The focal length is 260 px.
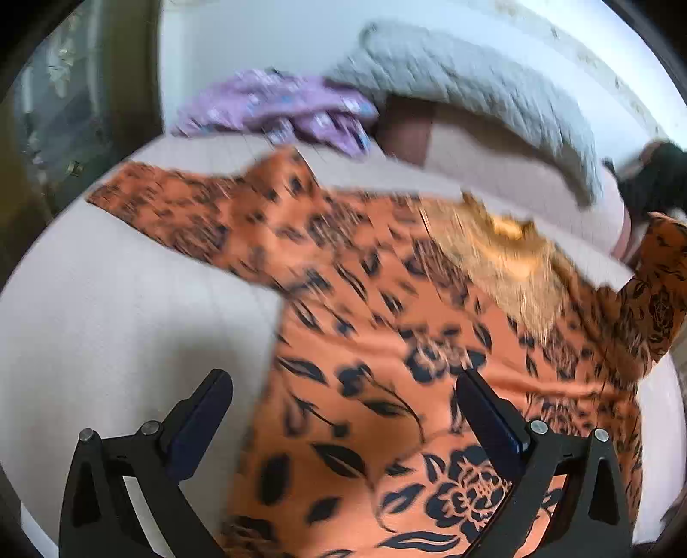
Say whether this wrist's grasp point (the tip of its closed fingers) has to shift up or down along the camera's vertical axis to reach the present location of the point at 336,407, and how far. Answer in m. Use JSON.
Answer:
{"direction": "down", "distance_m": 0.041}

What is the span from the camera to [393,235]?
0.937ft

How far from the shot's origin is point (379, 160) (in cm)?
46.3

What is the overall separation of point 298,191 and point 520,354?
28.3 cm

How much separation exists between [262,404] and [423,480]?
121 mm

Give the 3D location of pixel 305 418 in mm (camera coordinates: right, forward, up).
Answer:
(-25, 160, -82)

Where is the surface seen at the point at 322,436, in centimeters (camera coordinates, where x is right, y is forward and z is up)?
(-1.3, 15.3, -9.2)

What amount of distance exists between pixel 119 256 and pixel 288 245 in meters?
0.209

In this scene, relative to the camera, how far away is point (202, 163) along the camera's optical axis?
367 mm

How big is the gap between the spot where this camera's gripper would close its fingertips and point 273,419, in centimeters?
6.9

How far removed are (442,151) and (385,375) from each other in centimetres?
49.1

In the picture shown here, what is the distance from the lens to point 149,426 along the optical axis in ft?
0.197

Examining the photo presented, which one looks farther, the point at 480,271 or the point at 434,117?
the point at 434,117

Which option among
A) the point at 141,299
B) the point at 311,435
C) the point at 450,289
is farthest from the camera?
the point at 450,289

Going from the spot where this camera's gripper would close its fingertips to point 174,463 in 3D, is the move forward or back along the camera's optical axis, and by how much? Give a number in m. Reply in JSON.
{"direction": "back", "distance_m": 0.076}

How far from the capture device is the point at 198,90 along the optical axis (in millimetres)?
673

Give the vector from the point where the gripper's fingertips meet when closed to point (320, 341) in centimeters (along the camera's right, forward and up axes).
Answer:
(-1.6, 6.5, 0.0)

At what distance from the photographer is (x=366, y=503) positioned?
0.414 feet

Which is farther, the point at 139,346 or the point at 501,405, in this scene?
the point at 139,346

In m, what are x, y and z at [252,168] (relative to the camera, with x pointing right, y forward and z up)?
(-0.108, 0.280, 0.152)

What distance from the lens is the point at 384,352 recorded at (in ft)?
0.645

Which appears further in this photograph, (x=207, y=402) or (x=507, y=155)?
(x=507, y=155)

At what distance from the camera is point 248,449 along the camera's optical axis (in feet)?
0.457

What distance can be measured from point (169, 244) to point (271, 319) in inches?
5.95

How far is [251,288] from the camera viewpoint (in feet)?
0.728

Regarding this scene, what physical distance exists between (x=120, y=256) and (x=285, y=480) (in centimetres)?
28.7

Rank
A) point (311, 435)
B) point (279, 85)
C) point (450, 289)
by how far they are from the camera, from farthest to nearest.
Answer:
point (279, 85), point (450, 289), point (311, 435)
